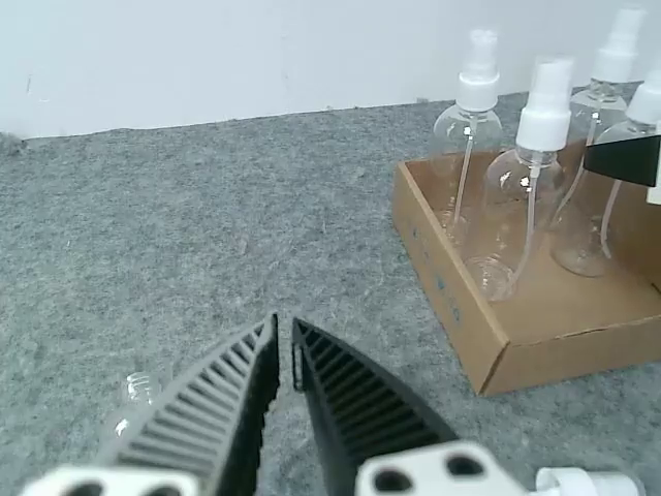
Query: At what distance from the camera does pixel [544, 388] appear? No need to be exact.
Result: Roughly 26 centimeters
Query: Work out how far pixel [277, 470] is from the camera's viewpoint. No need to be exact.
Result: Roughly 22 centimeters
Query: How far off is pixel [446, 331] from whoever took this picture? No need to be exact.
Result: Roughly 28 centimeters
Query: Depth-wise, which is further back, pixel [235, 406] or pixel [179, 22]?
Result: Pixel [179, 22]
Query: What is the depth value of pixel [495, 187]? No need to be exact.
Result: Roughly 25 centimeters
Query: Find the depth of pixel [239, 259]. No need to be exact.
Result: Roughly 32 centimeters
